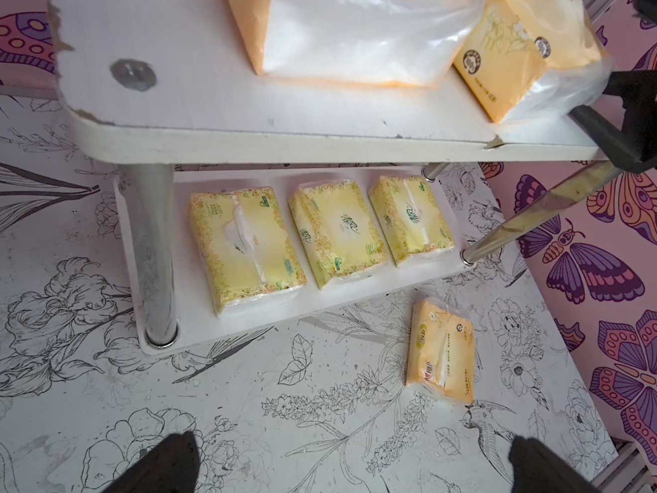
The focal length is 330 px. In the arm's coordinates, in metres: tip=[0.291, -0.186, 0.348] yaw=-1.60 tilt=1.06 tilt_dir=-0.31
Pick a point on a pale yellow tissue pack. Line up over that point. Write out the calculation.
Pale yellow tissue pack: pixel (252, 267)
Going straight down, the gripper lands at: (220, 468)
Offset right in the picture ≈ -0.012 m (measured in the arm's xy plane; from this camera angle, the point appears right of the landing spot)
Offset up in the picture ≈ 0.166 m
Picture right, in the arm's axes = (cos(yaw), sin(yaw)) = (cos(-1.60), sin(-1.60)) = (-0.029, -1.000)
Picture up, in the arm's axes = (-sin(yaw), cos(yaw)) = (1.000, -0.029)
Move = offset right × picture right + offset up × picture up = -0.012 × (-0.029, -1.000) + 0.166 × (1.000, -0.029) = (0.166, 0.007) m
Goal = tip + move = (0.291, -0.186) + (0.166, 0.007) = (0.457, -0.179) m
Length of the move = √(0.166² + 0.007²) = 0.166 m
Lined up to begin with (within 0.02 m)? 0.166 ≥ 0.02, so no
